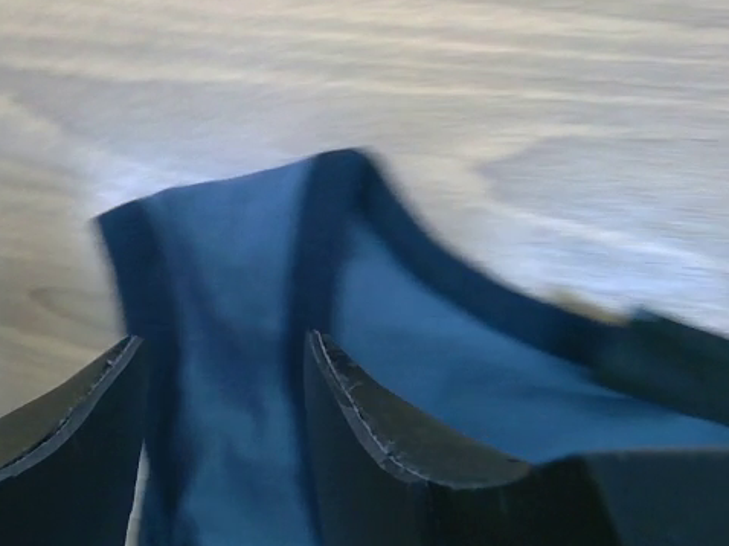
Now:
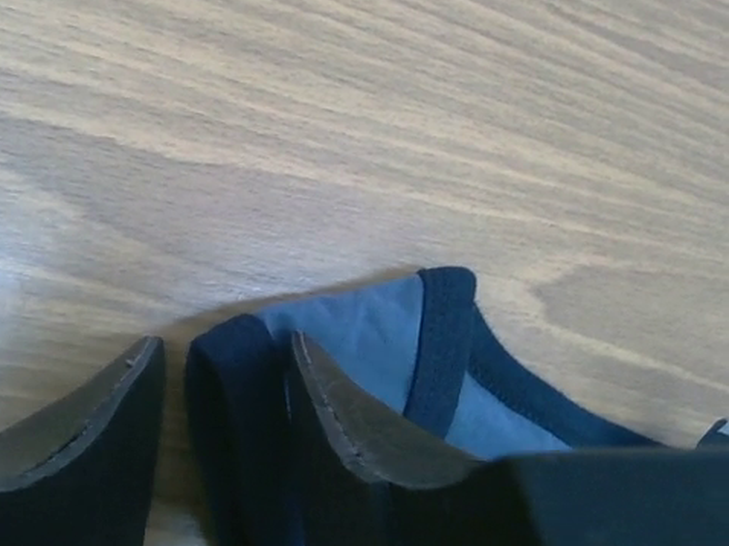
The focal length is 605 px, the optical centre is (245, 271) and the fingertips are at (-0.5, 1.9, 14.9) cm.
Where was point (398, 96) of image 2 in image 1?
out of view
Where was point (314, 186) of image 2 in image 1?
[236, 87]
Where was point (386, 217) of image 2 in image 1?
[303, 107]
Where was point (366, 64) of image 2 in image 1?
out of view
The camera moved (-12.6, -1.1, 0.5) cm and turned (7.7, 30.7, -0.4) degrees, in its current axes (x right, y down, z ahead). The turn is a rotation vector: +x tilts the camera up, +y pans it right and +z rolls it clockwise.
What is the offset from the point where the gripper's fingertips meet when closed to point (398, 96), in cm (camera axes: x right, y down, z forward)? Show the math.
Match in image 1: out of view, so can't triangulate
Depth by eye ≈ 18.2 cm
Right of the camera = (x - centre x) · depth / focal length = (398 - 245) · 18.2 / 605 = 4.6 cm
Down from the camera = (y - centre y) · depth / focal length = (96 - 271) · 18.2 / 605 = -5.3 cm
Offset = (right, down, depth) - fingertips = (4.6, -5.3, 18.2) - (-0.5, 1.9, 14.9) = (5.1, -7.2, 3.3) cm
Between the fingers? no
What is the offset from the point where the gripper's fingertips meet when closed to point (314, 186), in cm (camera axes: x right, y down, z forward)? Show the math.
Match in image 1: (236, 87)
Lens distortion: small
Corrected for the turn = (236, 87) rotated by (-7.7, -30.7, 0.4) degrees = (-119, 150)
Disparity in x = -119 - 314 = -433 px
Pixels from centre = -119 - 245 = -364 px
Depth = (focal length · move right - pixels from centre · move ahead) / disparity = (605 · (-12.6) - (-364) · 0.5) / (-433) = (-7623 - (-182)) / (-433) = -7441 / (-433) = 17.2 cm
Right of the camera = (x - centre x) · depth / focal length = (314 - 245) · 17.2 / 605 = 2.0 cm
Down from the camera = (y - centre y) · depth / focal length = (186 - 271) · 17.2 / 605 = -2.4 cm
Offset = (right, down, depth) - fingertips = (2.0, -2.4, 17.2) - (-0.5, 1.9, 14.9) = (2.5, -4.3, 2.3) cm
Between the fingers? no
